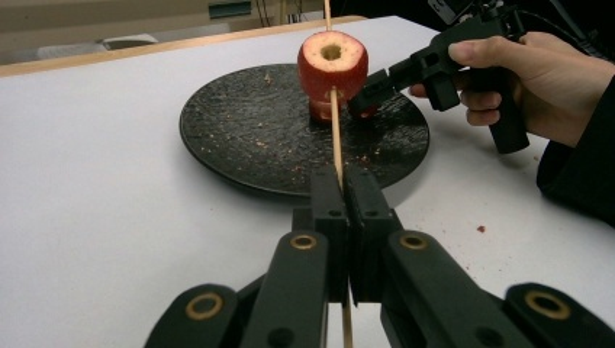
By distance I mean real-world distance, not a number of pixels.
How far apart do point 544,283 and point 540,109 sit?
13.6cm

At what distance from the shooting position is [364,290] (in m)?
0.081

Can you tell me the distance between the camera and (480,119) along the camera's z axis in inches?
10.18

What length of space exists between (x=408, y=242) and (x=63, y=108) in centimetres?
34.7

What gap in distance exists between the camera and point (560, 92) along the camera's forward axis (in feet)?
0.695

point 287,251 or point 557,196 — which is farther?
point 557,196

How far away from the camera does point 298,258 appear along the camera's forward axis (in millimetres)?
66

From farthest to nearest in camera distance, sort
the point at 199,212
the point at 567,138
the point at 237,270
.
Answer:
the point at 567,138 → the point at 199,212 → the point at 237,270

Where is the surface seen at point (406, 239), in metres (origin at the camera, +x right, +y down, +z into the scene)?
(0.022, 0.015, 0.070)

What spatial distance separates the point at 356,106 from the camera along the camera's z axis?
0.899ft

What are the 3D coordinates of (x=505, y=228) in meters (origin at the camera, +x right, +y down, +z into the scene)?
(0.137, 0.037, 0.216)

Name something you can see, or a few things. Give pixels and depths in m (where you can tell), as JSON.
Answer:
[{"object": "threaded fruit", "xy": [332, 67], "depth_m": 0.153}, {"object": "plate", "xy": [247, 131], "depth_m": 0.267}, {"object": "skewer", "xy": [335, 131]}]

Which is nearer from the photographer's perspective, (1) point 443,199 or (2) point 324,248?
(2) point 324,248

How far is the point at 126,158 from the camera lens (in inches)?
9.71

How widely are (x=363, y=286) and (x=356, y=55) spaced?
0.120 metres

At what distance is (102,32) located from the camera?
1.206m

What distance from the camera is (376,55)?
45.0cm

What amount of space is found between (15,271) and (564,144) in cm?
37.3
